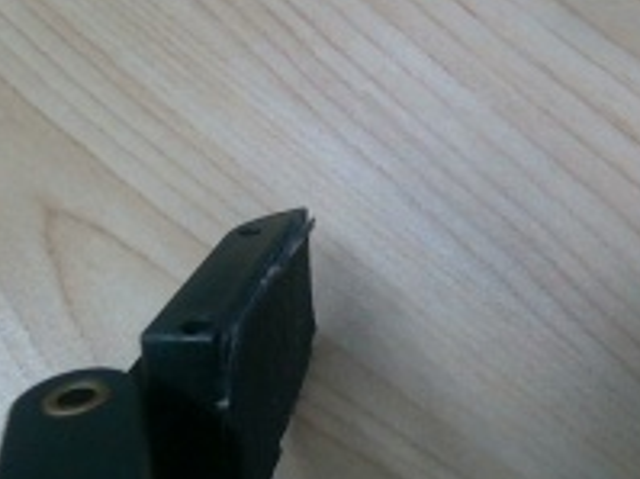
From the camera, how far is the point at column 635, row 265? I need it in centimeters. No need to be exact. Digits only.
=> 11
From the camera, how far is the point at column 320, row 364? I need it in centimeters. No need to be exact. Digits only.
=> 11
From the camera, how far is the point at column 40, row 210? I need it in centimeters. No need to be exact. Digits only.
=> 13
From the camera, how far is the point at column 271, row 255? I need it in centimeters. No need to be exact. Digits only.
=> 9
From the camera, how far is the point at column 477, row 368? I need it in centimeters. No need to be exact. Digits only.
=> 10
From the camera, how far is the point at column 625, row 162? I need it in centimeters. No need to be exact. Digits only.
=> 12
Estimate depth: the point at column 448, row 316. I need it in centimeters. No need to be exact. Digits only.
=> 11
